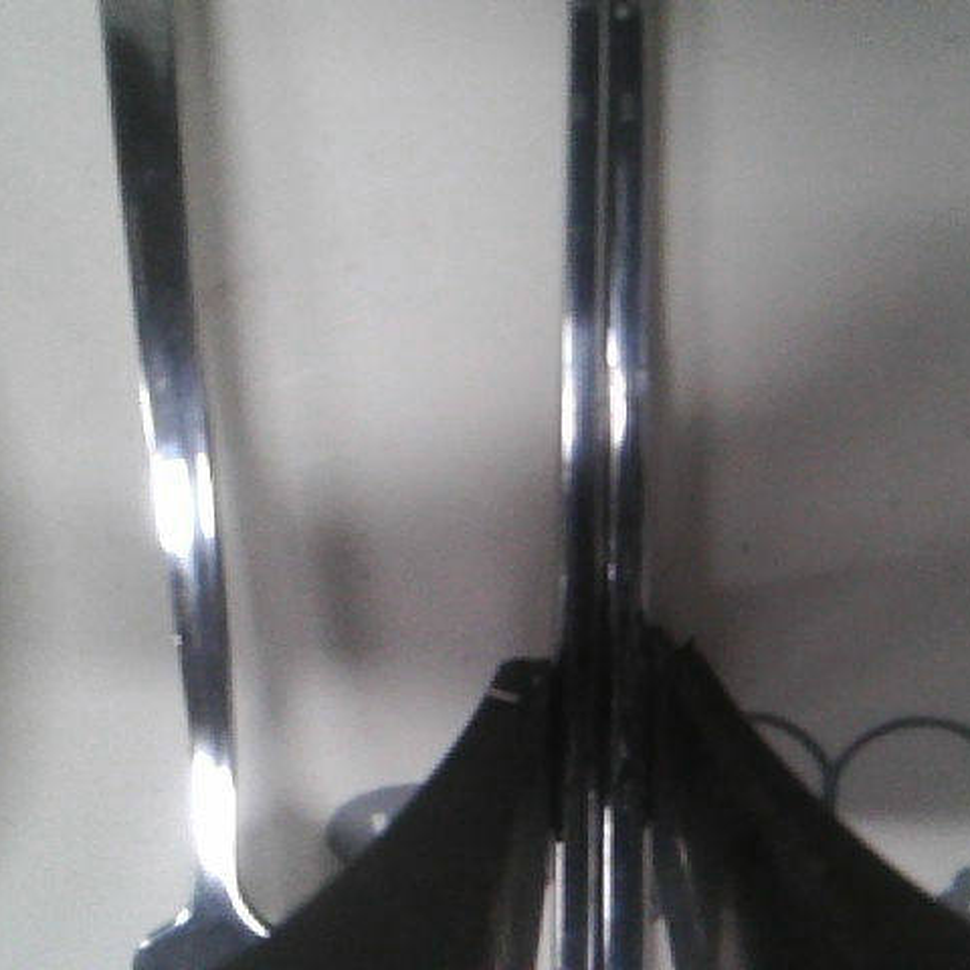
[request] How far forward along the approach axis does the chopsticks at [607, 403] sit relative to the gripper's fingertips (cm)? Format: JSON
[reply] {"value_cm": 1.3}
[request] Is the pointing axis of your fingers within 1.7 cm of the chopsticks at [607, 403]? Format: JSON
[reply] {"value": false}
